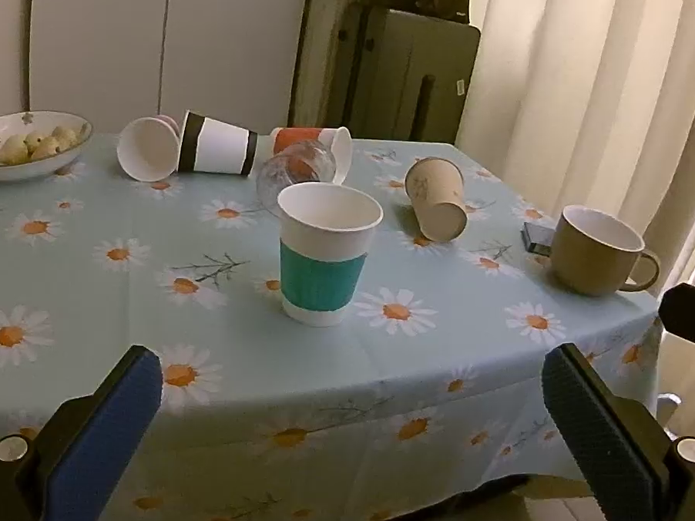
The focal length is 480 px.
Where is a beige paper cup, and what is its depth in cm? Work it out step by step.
Position in the image: (436, 180)
Edge pixels: (411, 202), (462, 196)
Size in pixels = sqrt((462 - 411)**2 + (202 - 196)**2) = 51 px
Real size ~ 5.5 cm
Distance from the camera = focal length * real size / size in pixels = 480 * 5.5 / 51 = 51.8 cm
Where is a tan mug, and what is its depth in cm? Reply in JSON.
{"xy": [594, 250], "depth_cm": 42.4}
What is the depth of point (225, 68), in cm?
163.1
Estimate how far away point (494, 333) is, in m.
0.382
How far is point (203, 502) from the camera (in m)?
0.308
